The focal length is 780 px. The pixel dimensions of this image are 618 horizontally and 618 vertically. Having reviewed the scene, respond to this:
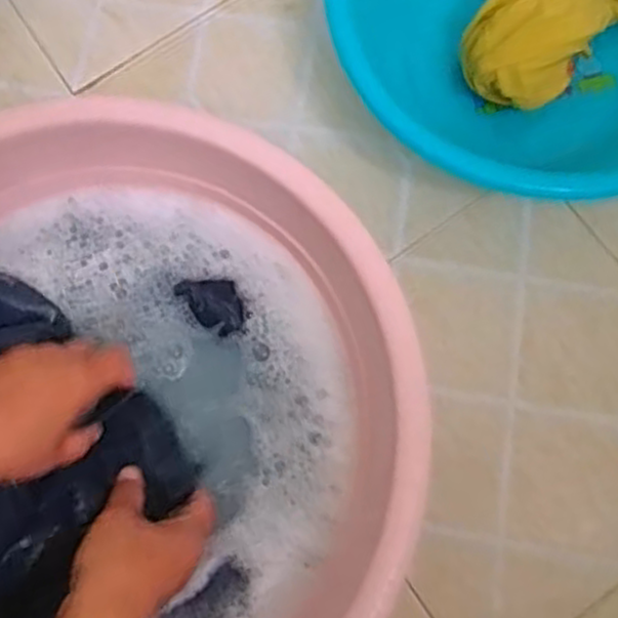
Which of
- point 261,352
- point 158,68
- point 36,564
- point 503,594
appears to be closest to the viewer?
point 36,564

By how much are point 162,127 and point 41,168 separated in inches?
4.22

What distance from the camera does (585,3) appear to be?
0.633 meters

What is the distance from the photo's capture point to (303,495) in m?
0.543

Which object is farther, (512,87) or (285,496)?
(512,87)

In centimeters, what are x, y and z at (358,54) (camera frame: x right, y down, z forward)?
(4.3, -22.2, 66.0)

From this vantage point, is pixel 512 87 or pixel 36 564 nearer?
pixel 36 564

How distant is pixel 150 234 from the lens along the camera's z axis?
1.901 ft

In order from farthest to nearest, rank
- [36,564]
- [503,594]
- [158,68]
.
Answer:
[158,68] > [503,594] > [36,564]

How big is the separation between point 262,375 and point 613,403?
0.303 m

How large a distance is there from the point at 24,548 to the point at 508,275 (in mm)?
428

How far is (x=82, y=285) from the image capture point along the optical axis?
1.881 ft

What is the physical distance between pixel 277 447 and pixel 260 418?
0.073ft

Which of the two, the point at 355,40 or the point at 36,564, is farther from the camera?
the point at 355,40

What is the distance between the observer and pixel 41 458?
1.555ft

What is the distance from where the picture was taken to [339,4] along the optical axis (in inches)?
25.36

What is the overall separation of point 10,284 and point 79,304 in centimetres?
5.2

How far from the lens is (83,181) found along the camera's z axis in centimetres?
58.1

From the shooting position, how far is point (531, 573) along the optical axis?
634mm

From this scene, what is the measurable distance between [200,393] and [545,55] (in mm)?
388

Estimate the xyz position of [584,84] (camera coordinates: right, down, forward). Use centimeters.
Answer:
(25.9, -21.2, 72.3)

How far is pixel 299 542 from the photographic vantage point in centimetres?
54.2

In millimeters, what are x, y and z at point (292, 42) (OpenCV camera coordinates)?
(-16, -257, 725)
